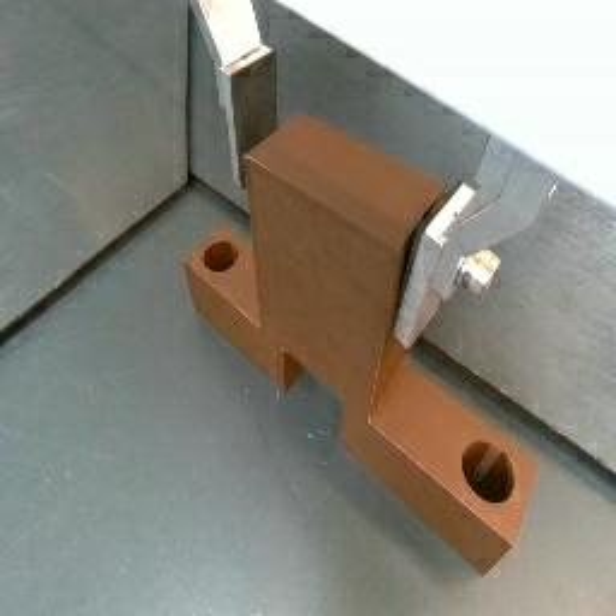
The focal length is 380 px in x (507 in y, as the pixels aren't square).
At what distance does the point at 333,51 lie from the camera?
23.0 cm

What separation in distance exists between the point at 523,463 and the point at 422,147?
0.423 ft

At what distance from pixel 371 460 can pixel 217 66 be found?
13.9 cm

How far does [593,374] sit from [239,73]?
181 millimetres

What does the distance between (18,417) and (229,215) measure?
0.509 ft

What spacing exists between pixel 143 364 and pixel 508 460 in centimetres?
18.1

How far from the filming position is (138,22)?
265mm

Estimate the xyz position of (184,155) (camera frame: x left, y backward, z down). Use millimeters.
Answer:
(88, -283, -88)

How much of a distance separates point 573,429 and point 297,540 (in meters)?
0.132

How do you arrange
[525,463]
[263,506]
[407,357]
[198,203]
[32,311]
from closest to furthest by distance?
[525,463], [263,506], [407,357], [32,311], [198,203]

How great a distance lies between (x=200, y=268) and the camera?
202 mm

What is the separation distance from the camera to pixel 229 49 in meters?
0.138

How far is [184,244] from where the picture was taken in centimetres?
25.8

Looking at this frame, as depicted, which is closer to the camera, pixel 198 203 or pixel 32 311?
pixel 32 311

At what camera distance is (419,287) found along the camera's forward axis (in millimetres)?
119

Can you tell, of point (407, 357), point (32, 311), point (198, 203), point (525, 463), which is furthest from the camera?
point (198, 203)

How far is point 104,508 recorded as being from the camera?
169 millimetres

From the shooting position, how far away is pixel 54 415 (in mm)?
193

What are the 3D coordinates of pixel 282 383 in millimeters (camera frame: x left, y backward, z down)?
(9, -193, 28)

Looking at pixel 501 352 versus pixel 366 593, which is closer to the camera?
pixel 366 593

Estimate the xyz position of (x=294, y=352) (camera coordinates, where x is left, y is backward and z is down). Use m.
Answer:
(0.003, -0.170, 0.014)

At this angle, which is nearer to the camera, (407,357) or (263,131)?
(263,131)

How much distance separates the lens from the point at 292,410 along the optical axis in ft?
0.633
